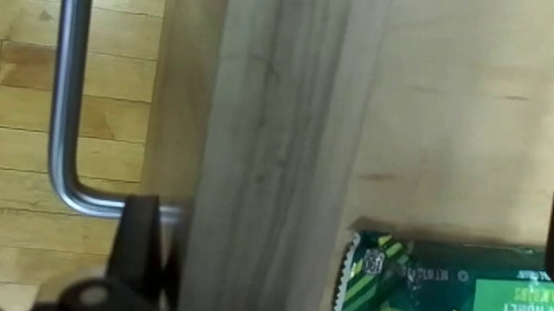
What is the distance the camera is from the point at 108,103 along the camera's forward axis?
94.5 centimetres

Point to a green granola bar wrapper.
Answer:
[481, 304]

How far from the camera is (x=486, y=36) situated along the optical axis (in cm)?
23.0

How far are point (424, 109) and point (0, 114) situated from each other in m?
0.796

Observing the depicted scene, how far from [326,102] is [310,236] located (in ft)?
0.078

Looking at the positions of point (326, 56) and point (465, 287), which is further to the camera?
point (465, 287)

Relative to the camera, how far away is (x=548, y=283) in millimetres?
241

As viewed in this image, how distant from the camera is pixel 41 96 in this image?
0.920m

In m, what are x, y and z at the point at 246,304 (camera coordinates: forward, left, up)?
(0.129, 0.006, -0.027)

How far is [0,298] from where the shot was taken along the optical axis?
3.275 ft

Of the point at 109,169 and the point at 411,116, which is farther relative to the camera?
the point at 109,169

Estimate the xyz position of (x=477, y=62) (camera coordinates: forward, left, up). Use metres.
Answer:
(0.232, -0.063, 0.029)

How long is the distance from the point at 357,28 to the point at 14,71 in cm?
86.5

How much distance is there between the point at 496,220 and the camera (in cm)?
25.2

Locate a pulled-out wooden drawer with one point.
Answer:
(283, 59)

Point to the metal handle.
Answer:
(67, 37)

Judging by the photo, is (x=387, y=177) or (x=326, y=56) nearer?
(x=326, y=56)

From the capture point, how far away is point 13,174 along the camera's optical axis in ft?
3.102

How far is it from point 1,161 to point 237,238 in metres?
0.886

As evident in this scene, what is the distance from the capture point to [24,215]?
0.966 m
